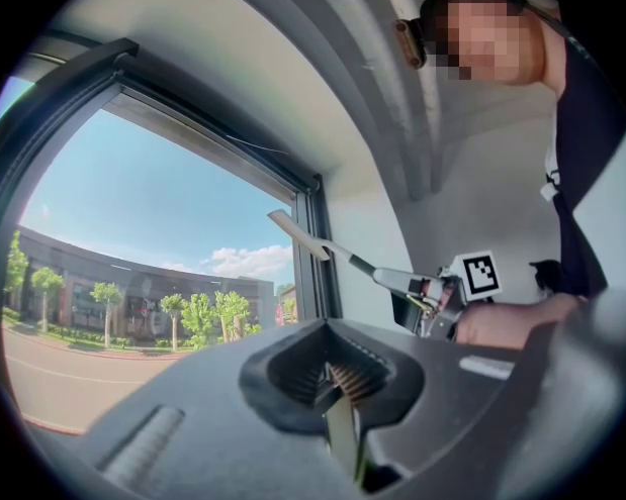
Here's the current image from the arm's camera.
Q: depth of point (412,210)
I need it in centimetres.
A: The depth is 107.4 centimetres.
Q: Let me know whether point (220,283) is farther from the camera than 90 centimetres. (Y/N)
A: N
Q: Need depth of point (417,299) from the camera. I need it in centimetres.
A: It's roughly 19.9 centimetres from the lens.
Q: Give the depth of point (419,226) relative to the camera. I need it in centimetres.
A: 101.7 centimetres or so.
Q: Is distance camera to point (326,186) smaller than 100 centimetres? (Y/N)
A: Y
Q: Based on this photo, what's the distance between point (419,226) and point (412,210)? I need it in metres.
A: Around 0.151 metres, point to point.
